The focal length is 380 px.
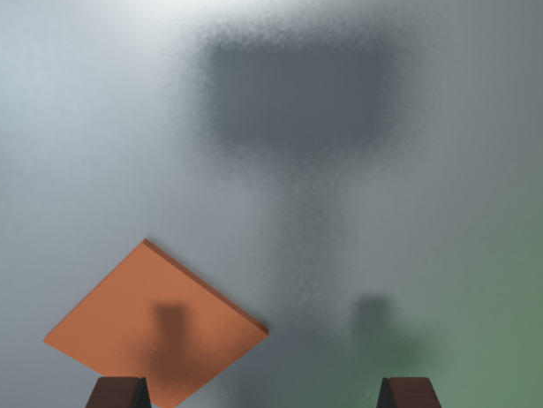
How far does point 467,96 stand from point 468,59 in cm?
1.2

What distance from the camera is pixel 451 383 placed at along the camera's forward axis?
19.3cm

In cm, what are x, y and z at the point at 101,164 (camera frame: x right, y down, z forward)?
(-5.9, -1.4, 13.3)

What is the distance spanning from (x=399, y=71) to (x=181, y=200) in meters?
0.087

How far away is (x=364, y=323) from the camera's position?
17.2cm

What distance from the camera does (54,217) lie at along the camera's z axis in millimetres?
141

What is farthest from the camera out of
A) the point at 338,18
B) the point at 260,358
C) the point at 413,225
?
the point at 260,358

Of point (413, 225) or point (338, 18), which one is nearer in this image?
point (338, 18)

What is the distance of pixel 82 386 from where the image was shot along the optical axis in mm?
181

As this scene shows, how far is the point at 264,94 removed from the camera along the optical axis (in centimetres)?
12.6

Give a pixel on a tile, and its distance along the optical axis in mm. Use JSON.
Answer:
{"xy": [156, 327], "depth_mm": 162}

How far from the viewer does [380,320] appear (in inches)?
6.77

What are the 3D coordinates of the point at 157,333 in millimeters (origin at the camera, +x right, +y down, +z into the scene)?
(-48, 55, 163)

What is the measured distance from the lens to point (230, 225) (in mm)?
147

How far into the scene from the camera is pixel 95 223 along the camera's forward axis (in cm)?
14.3

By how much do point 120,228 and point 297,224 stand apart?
0.067 m

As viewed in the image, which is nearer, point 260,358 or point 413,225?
point 413,225

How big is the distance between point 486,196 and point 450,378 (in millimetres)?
100
